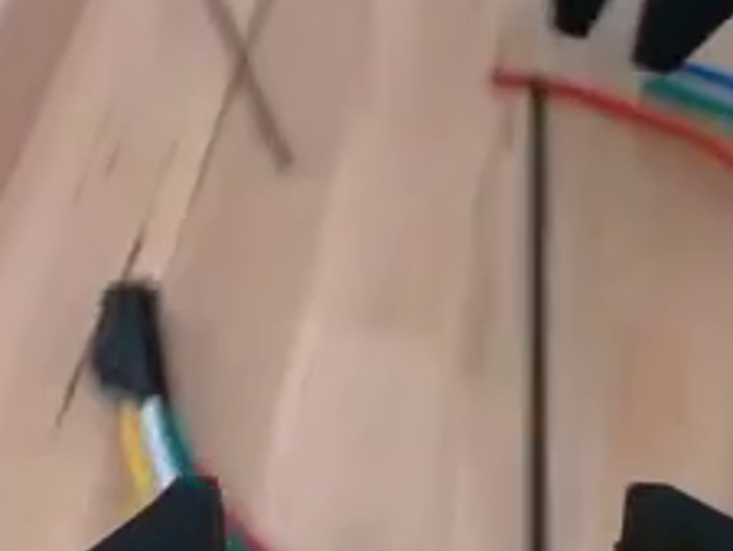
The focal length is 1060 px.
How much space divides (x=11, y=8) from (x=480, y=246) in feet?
0.618

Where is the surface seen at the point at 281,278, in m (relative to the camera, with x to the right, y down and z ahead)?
(-0.025, 0.001, 0.312)

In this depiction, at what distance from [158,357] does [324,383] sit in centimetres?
4.6

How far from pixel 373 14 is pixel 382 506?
6.92 inches

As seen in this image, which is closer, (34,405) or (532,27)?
(34,405)

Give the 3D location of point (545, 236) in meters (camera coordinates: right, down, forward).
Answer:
(0.053, -0.011, 0.318)

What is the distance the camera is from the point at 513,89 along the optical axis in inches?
13.72

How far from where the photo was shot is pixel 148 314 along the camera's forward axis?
295 millimetres

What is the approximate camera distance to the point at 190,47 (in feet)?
1.188

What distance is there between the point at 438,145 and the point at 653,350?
94 mm

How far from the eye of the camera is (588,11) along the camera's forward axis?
12.10 inches

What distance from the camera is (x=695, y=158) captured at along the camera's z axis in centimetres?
33.2

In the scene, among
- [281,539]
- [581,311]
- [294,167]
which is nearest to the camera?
[281,539]

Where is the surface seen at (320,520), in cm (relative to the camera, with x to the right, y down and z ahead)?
(-1.2, 6.4, 27.2)

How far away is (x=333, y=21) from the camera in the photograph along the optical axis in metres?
0.367

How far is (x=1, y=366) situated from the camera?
29.8 centimetres

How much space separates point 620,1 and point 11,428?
0.241 meters

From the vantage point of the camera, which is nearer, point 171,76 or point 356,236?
point 356,236

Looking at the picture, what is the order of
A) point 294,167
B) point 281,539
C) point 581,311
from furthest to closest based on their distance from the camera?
point 294,167 > point 581,311 > point 281,539

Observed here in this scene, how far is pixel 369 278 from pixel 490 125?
0.068 m

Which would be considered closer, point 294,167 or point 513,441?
point 513,441

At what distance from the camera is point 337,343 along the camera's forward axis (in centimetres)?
30.0

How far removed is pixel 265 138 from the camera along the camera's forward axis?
34.0 centimetres
